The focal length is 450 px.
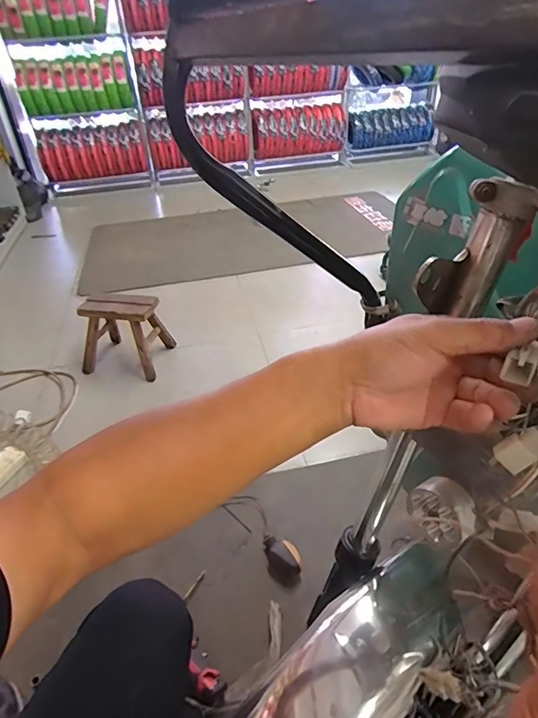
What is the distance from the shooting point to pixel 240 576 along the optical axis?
106.4 centimetres

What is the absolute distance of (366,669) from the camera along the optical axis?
484mm

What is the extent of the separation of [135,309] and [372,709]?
143.6 centimetres

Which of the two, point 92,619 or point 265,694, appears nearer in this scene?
point 265,694

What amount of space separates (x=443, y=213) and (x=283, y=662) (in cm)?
55.8

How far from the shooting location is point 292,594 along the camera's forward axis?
101.0 centimetres

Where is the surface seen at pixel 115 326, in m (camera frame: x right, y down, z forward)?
(-0.640, -0.135, 1.898)

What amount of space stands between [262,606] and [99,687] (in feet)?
1.883

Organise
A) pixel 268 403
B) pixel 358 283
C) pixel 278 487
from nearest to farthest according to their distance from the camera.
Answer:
pixel 268 403
pixel 358 283
pixel 278 487

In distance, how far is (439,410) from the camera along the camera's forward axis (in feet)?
1.076

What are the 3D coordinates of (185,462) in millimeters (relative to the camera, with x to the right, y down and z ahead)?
(-60, 75, 329)

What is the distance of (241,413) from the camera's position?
329 millimetres

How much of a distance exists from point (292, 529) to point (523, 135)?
102.6cm

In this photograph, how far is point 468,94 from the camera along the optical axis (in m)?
0.258

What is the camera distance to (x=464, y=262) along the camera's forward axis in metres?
0.402

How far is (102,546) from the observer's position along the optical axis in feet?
1.075

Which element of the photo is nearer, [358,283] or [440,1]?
[440,1]

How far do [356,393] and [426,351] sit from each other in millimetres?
53

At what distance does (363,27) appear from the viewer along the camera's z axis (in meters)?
0.253

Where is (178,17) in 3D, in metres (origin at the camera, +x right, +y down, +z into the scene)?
(-0.092, -0.349, 0.465)

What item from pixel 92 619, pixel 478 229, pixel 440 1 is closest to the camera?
pixel 440 1

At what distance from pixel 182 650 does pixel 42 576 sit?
0.305m

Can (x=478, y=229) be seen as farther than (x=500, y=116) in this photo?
Yes
